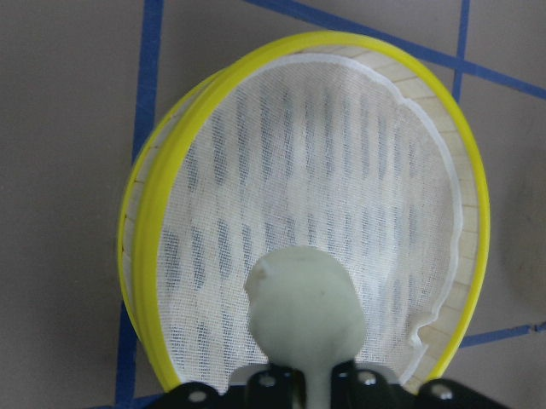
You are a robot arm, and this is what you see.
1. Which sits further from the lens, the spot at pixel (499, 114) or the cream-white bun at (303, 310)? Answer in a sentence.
The spot at pixel (499, 114) is further.
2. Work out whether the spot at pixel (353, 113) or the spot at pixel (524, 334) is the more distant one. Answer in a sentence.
That would be the spot at pixel (524, 334).
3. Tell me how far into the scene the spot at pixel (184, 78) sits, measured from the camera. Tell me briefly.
Roughly 21.7 cm.
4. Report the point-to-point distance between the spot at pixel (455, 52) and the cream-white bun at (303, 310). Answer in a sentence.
I'd say 28.0 cm.
